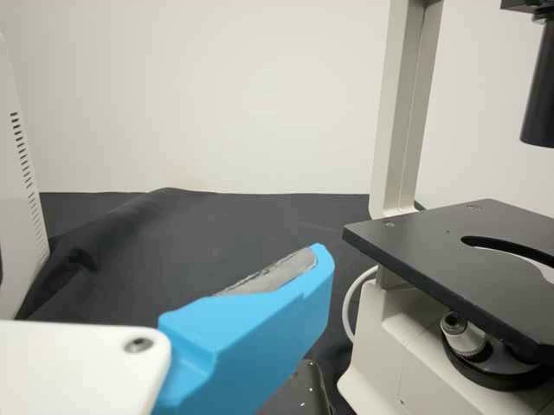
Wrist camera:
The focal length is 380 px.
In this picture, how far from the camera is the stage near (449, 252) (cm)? Close to 27.7 cm.
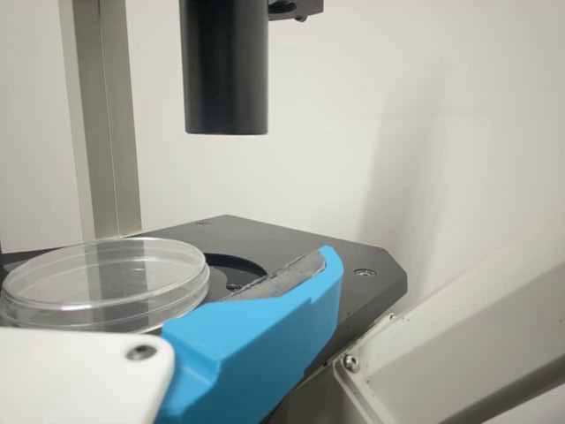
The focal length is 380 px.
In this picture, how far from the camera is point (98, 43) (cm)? Close to 26.6 cm.
